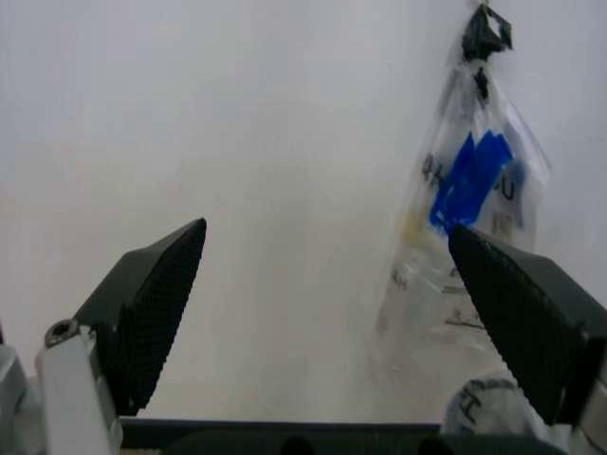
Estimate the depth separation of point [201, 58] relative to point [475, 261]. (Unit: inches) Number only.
14.3

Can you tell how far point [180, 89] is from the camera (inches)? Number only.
18.7

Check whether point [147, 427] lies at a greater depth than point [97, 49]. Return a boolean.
true

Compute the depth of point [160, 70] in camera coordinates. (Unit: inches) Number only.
18.5

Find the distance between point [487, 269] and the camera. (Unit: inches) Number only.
3.9

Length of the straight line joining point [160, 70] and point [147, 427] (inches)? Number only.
19.7

